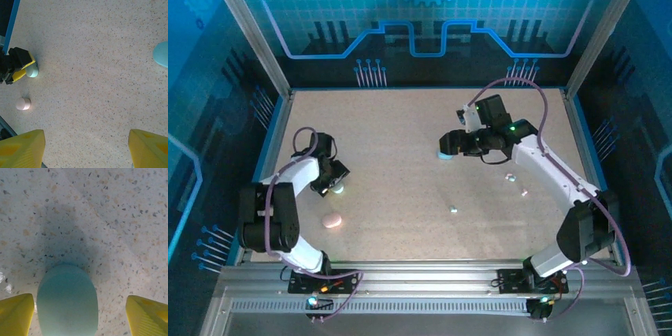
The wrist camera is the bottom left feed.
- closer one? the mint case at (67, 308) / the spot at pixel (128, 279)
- The mint case at (67, 308) and the spot at pixel (128, 279) differ in depth, and the closer of them is the mint case at (67, 308).
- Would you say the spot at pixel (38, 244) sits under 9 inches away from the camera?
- yes
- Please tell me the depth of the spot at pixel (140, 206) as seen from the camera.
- The spot at pixel (140, 206) is at a depth of 4.3 inches.
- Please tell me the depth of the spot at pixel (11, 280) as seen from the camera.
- Seen from the camera, the spot at pixel (11, 280) lies at a depth of 4.0 inches.
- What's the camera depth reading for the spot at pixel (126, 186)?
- Looking through the camera, the spot at pixel (126, 186) is about 4.0 inches away.
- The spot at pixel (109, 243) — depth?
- Relative to the camera, the spot at pixel (109, 243) sits at a depth of 4.3 inches.
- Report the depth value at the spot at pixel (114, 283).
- The z-distance from the camera to the spot at pixel (114, 283) is 4.7 inches.
